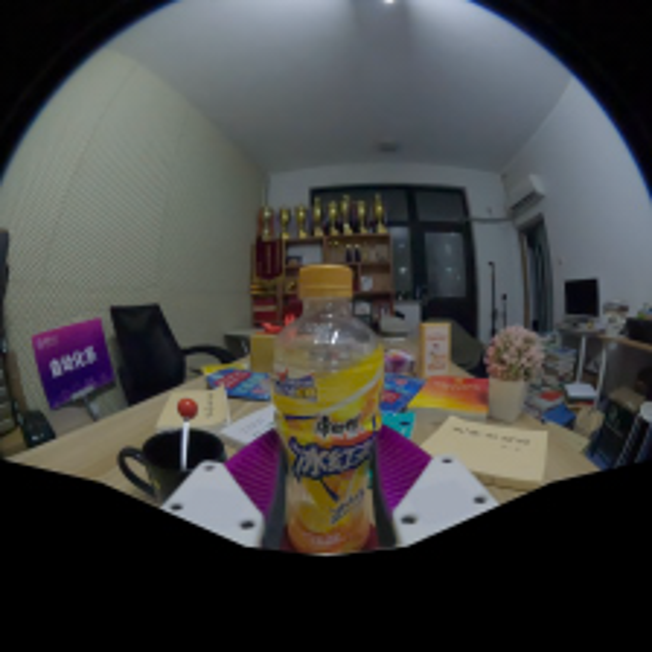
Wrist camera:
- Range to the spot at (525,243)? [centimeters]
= 285
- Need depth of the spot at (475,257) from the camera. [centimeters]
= 318
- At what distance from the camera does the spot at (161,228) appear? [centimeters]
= 158
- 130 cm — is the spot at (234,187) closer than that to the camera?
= No.
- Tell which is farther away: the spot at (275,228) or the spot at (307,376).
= spot at (275,228)
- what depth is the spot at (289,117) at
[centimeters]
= 208
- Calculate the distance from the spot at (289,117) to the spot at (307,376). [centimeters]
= 307
